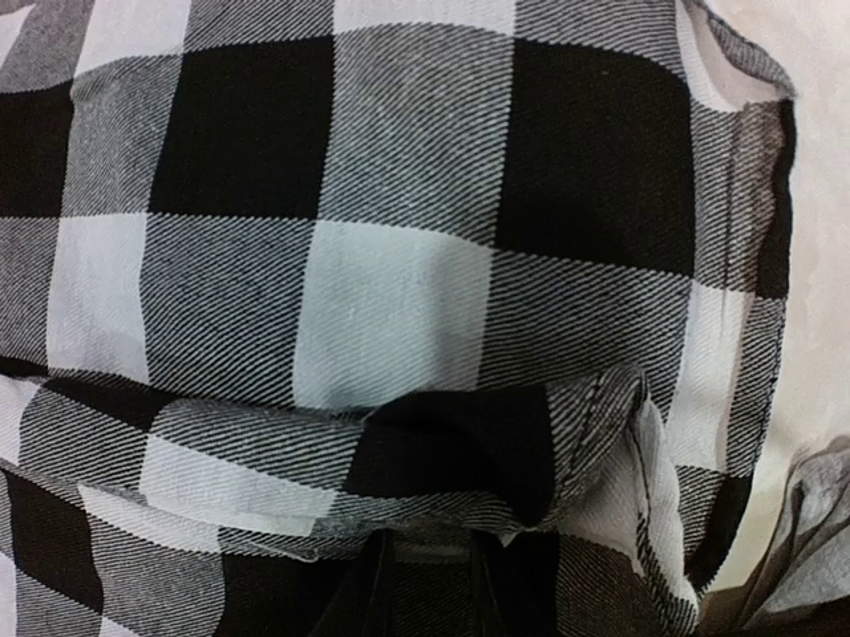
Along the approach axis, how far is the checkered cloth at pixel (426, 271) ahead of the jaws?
1.7 centimeters
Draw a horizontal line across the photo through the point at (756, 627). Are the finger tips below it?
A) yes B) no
B
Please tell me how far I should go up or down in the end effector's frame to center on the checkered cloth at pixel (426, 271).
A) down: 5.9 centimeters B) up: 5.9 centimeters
B
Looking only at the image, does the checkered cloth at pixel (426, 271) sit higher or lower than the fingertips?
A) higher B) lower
A
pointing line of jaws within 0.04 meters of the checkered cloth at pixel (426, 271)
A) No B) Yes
A
